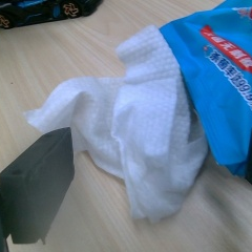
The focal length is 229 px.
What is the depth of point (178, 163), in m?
0.137
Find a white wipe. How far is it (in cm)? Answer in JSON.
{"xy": [148, 142], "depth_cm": 12.1}
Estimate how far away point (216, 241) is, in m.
0.124
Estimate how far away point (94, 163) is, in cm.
16.4
